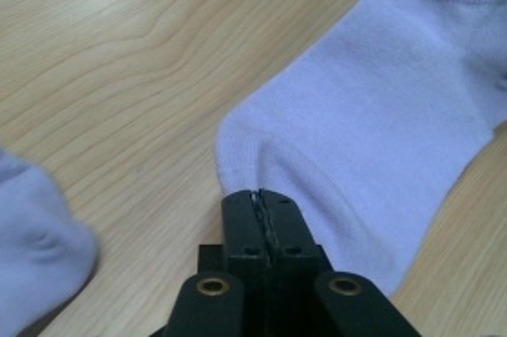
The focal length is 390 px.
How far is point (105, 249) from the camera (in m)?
0.16
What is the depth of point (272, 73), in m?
0.20
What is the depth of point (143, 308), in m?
0.15
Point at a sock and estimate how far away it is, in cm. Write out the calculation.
Pixel: (359, 133)
Opposite edges: (323, 38), (470, 158)
Apparent size = √((470 − 323)² + (158 − 38)²) = 190 px
True size ≈ 8.8 cm
Distance = focal length × true size / apparent size = 390 × 8.8 / 190 = 18.1 cm
